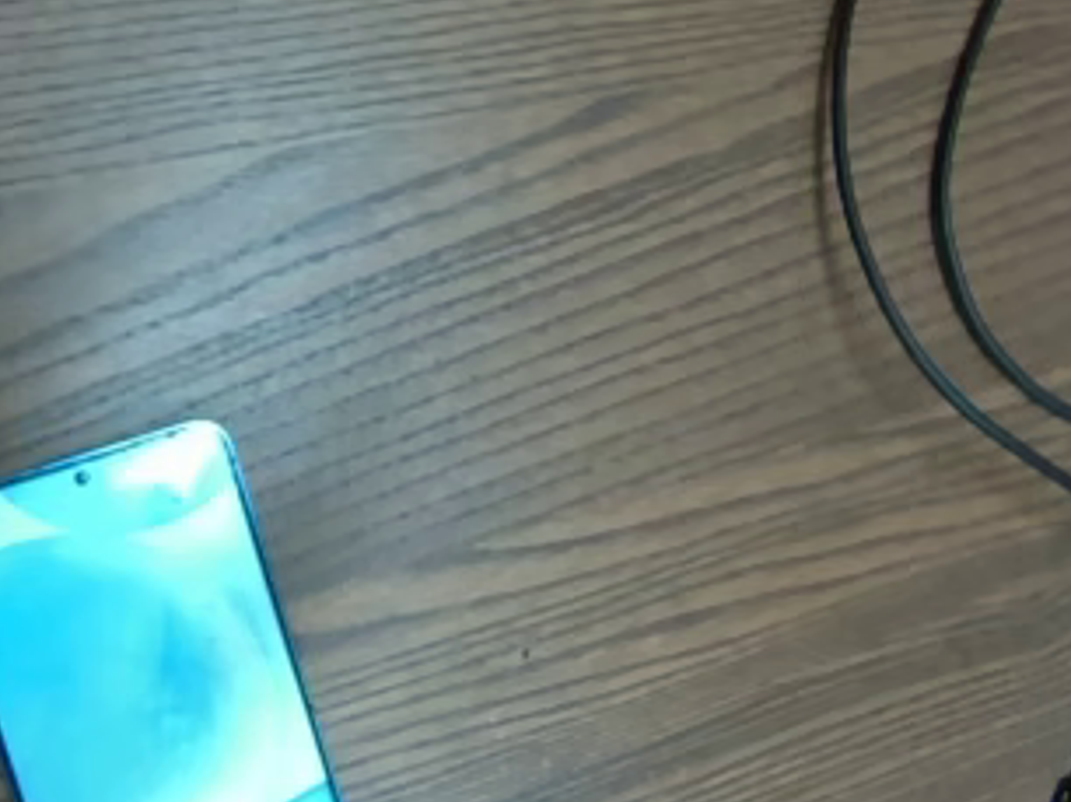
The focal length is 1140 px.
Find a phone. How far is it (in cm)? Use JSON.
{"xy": [131, 656], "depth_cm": 28.4}
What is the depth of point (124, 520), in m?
0.284
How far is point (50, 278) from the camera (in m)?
0.289
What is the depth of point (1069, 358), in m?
0.400
